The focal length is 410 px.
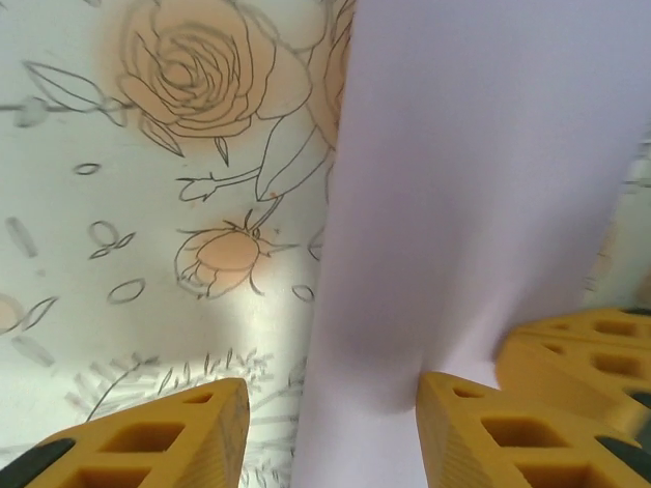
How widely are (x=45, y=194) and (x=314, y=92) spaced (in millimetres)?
56

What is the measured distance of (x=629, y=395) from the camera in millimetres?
90

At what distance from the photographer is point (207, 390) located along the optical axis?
8.3 centimetres

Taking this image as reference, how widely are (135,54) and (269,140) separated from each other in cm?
2.8

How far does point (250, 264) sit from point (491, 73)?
0.223 feet

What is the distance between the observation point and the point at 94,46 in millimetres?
70

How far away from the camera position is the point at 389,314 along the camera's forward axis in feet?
0.342

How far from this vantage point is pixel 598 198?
4.43 inches

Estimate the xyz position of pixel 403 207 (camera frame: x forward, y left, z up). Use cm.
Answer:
(9.4, -1.8, 0.8)

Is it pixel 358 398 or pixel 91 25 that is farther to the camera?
pixel 358 398

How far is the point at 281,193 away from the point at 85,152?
0.126ft

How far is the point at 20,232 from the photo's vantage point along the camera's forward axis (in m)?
0.079

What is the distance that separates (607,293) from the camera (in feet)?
0.425

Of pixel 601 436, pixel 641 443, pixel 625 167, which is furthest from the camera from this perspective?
pixel 625 167

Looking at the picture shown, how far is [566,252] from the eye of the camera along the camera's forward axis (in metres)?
0.118

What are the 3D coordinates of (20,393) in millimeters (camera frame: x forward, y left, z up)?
(93, 70, -34)

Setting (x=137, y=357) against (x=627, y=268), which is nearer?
(x=137, y=357)

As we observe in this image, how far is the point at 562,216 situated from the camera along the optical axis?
0.111 meters

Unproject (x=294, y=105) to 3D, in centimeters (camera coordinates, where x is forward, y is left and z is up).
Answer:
(8.2, 0.6, 2.8)

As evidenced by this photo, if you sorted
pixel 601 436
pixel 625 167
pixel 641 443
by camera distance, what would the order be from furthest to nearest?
pixel 625 167, pixel 641 443, pixel 601 436

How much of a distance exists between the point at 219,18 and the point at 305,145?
0.028m

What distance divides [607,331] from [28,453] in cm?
14.2

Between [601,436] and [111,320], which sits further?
[111,320]
